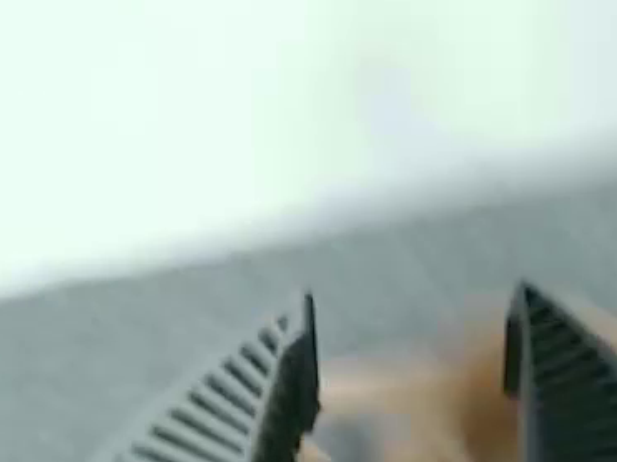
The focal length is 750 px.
Q: Would you say pixel <52, 25> sits under 80 cm away from the camera? Return a boolean.
A: True
Q: Using depth, how far is pixel <158, 354> from pixel <52, 25>?
A: 19.1 cm.
Q: I want to know how far pixel <414, 200> is from the camera.
A: 50.4 cm.
Q: What's the z-distance of pixel <557, 203> from the camera?
A: 49.1 cm.
Q: Guess how far pixel <587, 368> is from the lens.
A: 10.3 cm.
Q: Tell me the distance from the viewpoint to pixel <218, 75>.
A: 41.5 cm.
Q: Need depth of pixel <260, 30> from the camera.
A: 39.5 cm.
Q: Along the viewing direction, how far away is pixel <158, 354>?
A: 45.2 cm.
